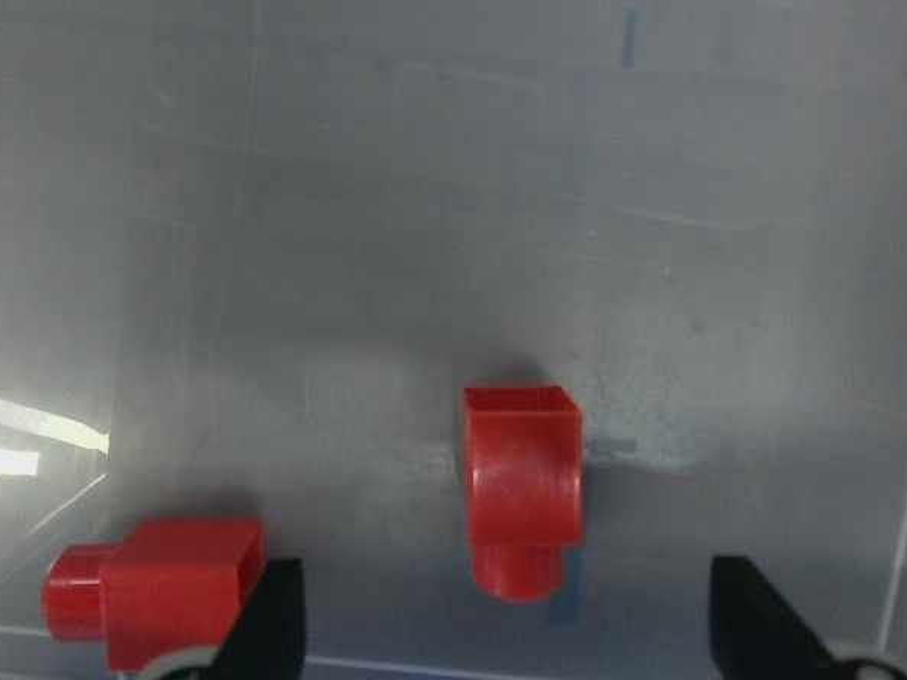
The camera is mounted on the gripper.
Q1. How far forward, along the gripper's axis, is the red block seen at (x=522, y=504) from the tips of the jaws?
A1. Around 2.8 cm.

